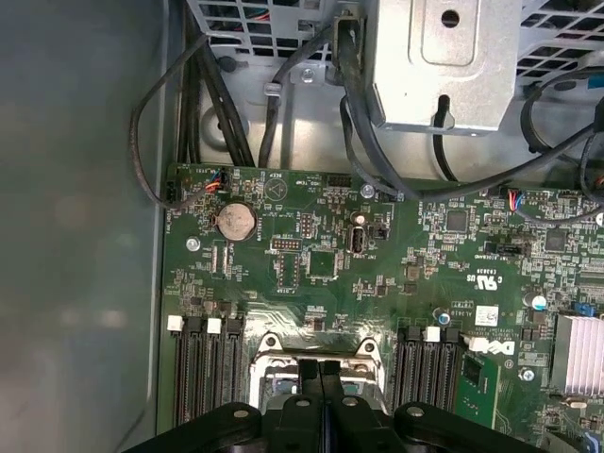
Question: Point (x=193, y=126) or point (x=78, y=433), farther from camera? Answer in a sentence.
Answer: Point (x=193, y=126) sits farther back.

Question: How far does point (x=188, y=109) sit from point (x=193, y=126) in inches? Tell me briefly.
Answer: Roughly 0.4 inches.

Question: depth from camera for point (x=62, y=105)
Answer in inches. Tell me briefly.
Answer: Estimated at 4.6 inches.

Question: Would you say point (x=188, y=109) is behind point (x=364, y=440), depth-wise, from the camera's view?
Answer: Yes

Question: If I'm looking through this camera, how far away is point (x=192, y=299) in inches? Tell me briefly.
Answer: 8.2 inches.

Question: Please tell me the depth of point (x=223, y=105) as seen from the camera. Answer in inches. Tell me briefly.
Answer: Somewhere near 8.3 inches.

Question: What is the Euclidean distance between point (x=364, y=440) and point (x=78, y=433) in inches? Tell me briefly.
Answer: Looks like 4.4 inches.

